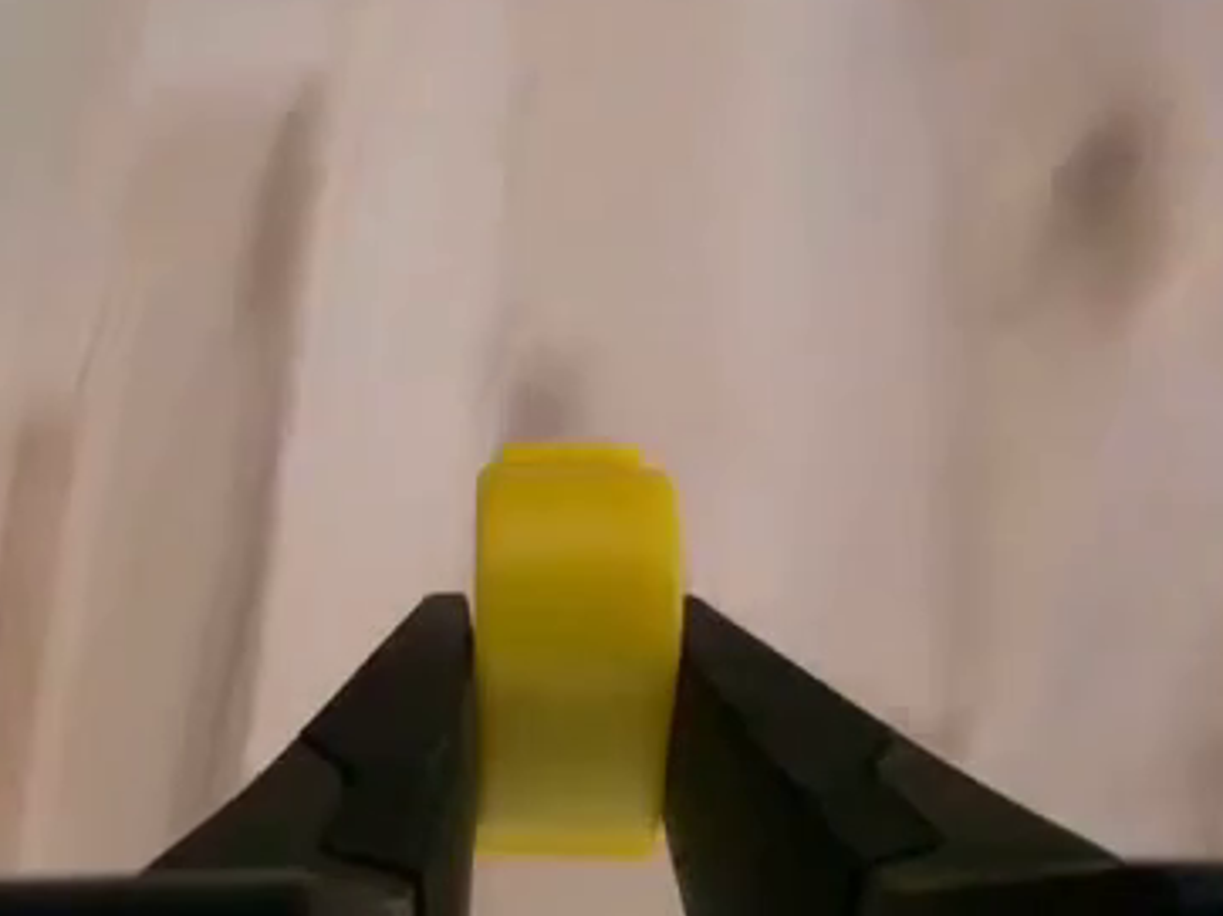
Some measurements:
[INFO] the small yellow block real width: 1.7 centimetres
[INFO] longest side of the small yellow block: 3.7 centimetres
